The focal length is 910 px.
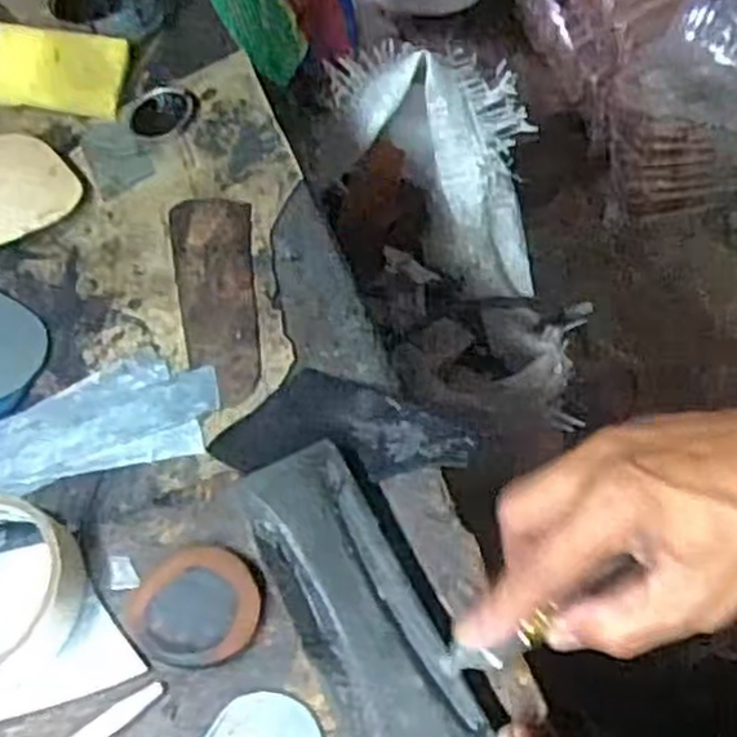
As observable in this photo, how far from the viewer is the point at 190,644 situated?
382 mm

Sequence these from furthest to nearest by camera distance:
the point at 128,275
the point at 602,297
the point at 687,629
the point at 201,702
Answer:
the point at 602,297 → the point at 128,275 → the point at 201,702 → the point at 687,629

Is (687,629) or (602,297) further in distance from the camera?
(602,297)

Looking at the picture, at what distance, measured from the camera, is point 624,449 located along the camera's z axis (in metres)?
0.33

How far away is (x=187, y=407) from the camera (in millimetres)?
470

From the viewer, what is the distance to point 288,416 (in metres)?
0.45

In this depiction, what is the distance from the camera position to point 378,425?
0.43 m

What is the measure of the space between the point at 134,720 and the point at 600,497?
0.696ft

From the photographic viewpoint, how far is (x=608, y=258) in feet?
4.87

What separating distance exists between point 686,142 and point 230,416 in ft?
3.54

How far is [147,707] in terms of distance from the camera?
0.38m

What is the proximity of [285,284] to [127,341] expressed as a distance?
9.2cm

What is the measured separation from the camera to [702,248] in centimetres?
146.3

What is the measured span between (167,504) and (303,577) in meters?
0.08

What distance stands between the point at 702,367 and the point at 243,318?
1113 millimetres

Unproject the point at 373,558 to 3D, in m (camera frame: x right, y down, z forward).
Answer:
(0.002, 0.080, 0.385)

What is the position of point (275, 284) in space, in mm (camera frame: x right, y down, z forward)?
(-50, -46, 496)

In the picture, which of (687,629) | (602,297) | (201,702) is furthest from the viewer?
(602,297)

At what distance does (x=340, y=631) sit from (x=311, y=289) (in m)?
0.19

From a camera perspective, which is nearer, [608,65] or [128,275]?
[128,275]

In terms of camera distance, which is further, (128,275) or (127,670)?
(128,275)

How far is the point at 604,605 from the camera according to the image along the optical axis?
33.4 centimetres

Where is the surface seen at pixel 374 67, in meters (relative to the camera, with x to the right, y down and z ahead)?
(0.005, -0.237, 0.713)
